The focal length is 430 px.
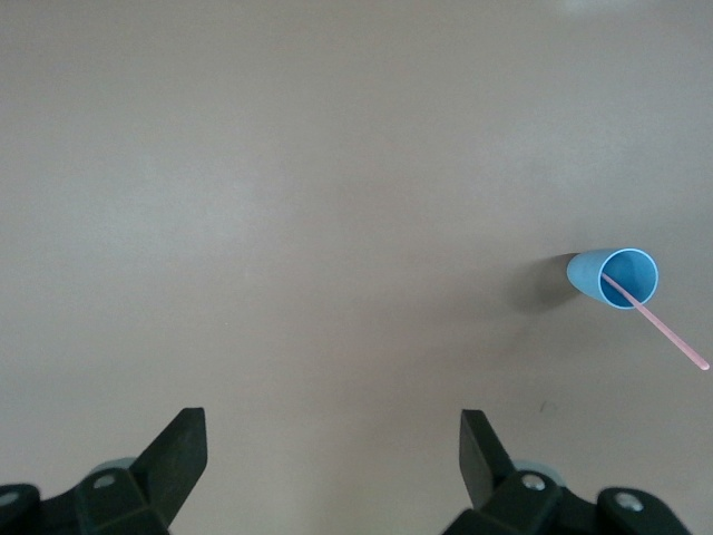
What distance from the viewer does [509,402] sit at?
658mm

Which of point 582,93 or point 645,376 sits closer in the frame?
point 582,93

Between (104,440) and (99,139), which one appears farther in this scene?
(104,440)

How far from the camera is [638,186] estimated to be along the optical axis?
2.068 ft

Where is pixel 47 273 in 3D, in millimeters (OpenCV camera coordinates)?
(-449, 2, 614)

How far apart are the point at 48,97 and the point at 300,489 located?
2.201ft

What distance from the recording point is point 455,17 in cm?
59.8

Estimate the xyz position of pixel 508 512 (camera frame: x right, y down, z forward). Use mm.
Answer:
(34, 54, 97)

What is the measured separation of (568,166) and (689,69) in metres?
0.218

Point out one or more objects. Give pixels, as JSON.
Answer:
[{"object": "cup", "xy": [615, 278]}]

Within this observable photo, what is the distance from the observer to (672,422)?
67.0 centimetres

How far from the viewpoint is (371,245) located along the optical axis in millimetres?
626

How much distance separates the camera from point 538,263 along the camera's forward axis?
63.7 centimetres

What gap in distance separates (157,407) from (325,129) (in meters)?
0.476

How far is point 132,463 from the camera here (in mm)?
118

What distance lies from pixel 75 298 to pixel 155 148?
9.66 inches

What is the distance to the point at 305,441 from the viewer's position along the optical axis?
653mm
